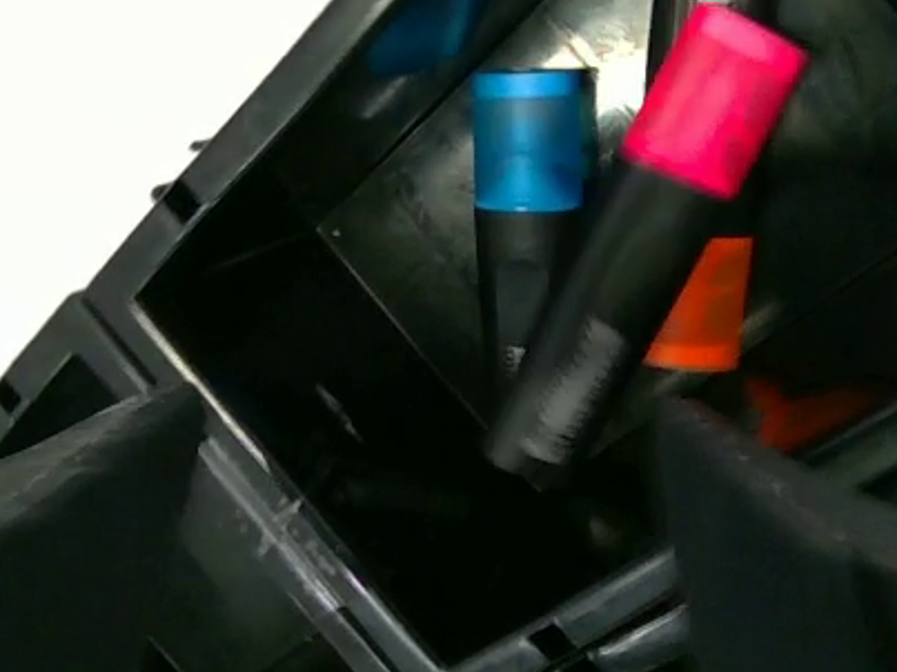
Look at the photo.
[request] Horizontally speaking, is the blue-capped highlighter at (535, 121) right of the tool tip? True or false?
[reply] True
[request] How far does the hand need to go straight ahead to be even with the blue-capped highlighter at (535, 121)?
[reply] Estimated 3.2 inches.
